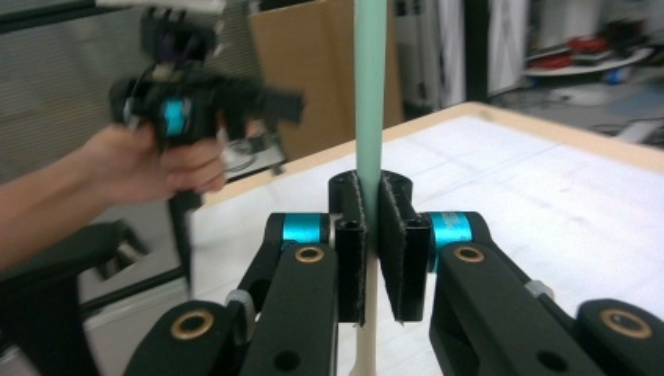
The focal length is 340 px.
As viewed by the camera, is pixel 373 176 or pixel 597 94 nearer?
pixel 373 176

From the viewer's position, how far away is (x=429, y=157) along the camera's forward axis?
512 millimetres

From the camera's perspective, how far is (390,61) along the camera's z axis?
1939 millimetres

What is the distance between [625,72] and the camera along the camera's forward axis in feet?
7.69

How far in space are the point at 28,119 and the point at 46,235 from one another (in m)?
2.08

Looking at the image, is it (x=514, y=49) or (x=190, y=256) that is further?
(x=514, y=49)

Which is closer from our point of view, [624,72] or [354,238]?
[354,238]

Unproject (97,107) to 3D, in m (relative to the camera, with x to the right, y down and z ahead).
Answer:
(-1.326, -0.455, 1.915)

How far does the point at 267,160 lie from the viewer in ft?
6.63

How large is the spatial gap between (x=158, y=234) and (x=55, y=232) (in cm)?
174.6

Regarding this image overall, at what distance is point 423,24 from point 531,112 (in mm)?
907

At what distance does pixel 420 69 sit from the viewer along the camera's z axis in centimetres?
214.7

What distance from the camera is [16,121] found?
5.950 feet

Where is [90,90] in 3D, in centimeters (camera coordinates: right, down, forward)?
(-133.8, -54.0, 187.0)

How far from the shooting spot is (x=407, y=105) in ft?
7.92

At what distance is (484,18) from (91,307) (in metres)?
1.95

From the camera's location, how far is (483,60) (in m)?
1.29
